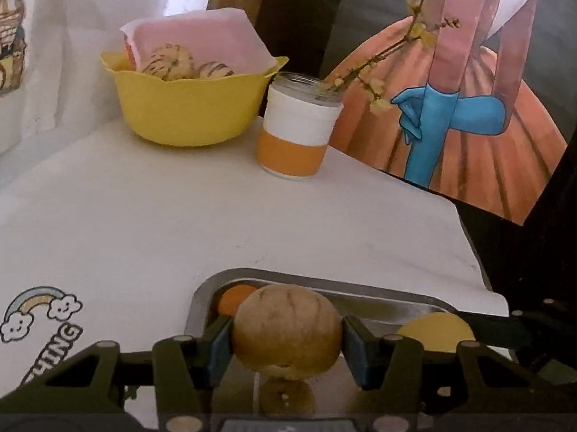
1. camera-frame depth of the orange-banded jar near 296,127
Roughly 35 centimeters.
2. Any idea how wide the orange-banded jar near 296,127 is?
Close to 8 centimeters.
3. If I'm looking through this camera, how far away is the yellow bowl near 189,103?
The camera is 32 centimeters from the yellow bowl near 189,103.
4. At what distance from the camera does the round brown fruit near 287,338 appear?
The depth is 13 centimeters.
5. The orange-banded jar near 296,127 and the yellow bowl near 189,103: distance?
Around 11 centimeters, point to point.
